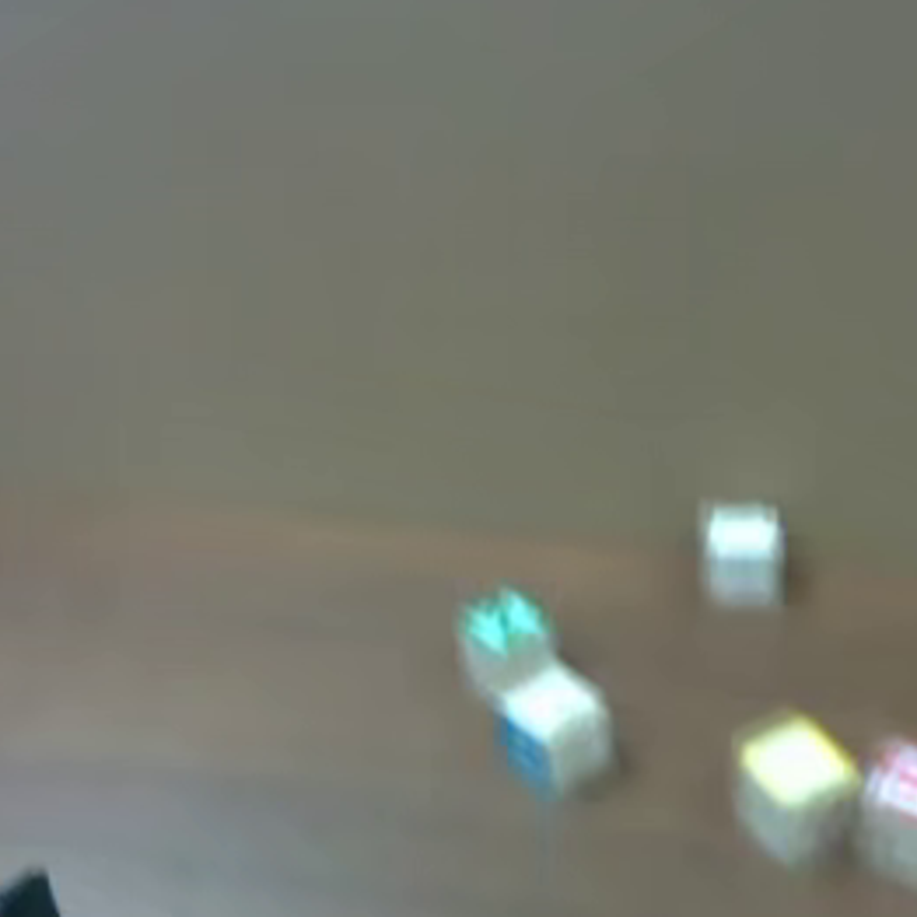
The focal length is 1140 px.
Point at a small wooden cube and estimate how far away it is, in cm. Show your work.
Location: (796, 764)
Opposite edges: (748, 832), (834, 745)
Span in pixels = √((834 − 748)² + (832 − 745)²) = 122 px
Real span ≈ 4.4 cm
Distance from the camera = focal length × real span ÷ span in pixels = 1140 × 4.4 ÷ 122 = 41.1 cm
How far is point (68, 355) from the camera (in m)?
0.621
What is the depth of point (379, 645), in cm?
52.4
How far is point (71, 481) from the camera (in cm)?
67.1
